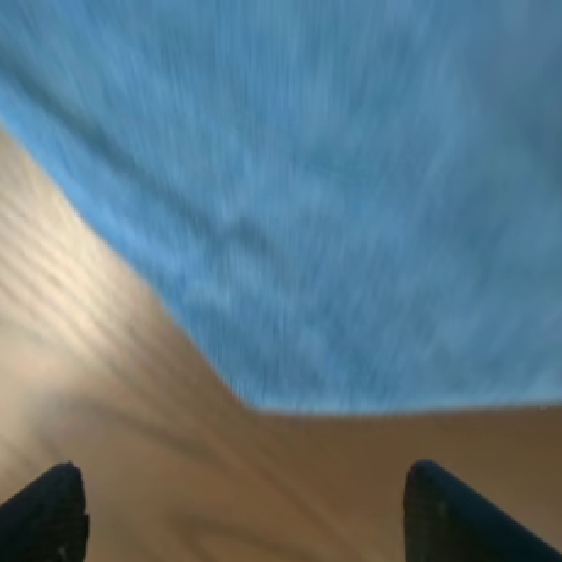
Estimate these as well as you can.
left/right shift for the blue cloth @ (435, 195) (m; count right as positive)	0.071
wrist frame vert delta from the gripper's centerline to the blue cloth (m; use signs: + is down)	-0.024
